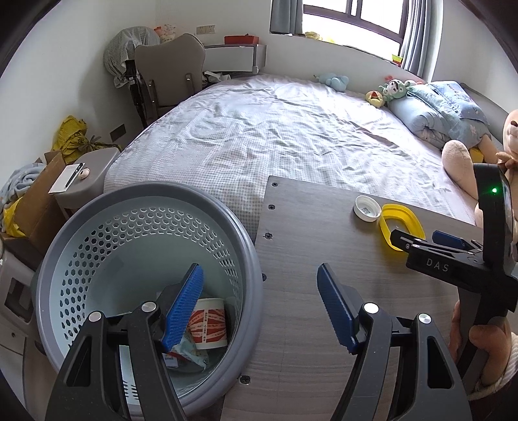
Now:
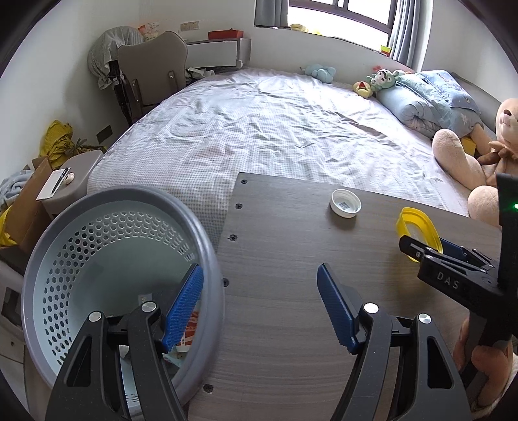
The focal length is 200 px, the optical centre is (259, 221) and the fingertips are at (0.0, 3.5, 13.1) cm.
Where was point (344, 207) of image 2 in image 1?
[366, 212]
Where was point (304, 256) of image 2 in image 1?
[333, 255]
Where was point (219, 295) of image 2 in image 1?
[259, 289]
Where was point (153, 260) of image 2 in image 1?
[177, 257]
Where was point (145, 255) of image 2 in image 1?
[169, 252]
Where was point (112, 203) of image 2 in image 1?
[139, 198]
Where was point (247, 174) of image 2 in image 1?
[277, 177]
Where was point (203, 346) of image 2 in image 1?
[247, 336]
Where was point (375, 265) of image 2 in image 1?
[392, 265]
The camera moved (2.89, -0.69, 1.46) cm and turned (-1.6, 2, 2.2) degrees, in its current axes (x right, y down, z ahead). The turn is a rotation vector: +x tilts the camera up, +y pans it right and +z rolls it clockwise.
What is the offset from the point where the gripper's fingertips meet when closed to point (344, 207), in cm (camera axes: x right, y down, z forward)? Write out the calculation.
Match in image 1: (366, 212)
Lens distortion: too large to triangulate
Estimated depth: about 23.3 cm
Right of the camera: about 10.6 cm
Down from the camera: about -1.7 cm
Offset = (right, down, depth) - fingertips = (10.6, -1.7, 23.3) - (0.0, 3.5, 13.1) = (10.6, -5.2, 10.2) cm
Between the fingers? no
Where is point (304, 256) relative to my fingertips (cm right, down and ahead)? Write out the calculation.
Match in image 1: (333, 255)
Lens distortion: too large to triangulate
Estimated depth: about 19.1 cm
Right of the camera: about 4.4 cm
Down from the camera: about 3.5 cm
Offset = (right, down, depth) - fingertips = (4.4, 3.5, 19.1) - (0.0, 3.5, 13.1) = (4.4, 0.0, 6.0) cm
Between the fingers? no
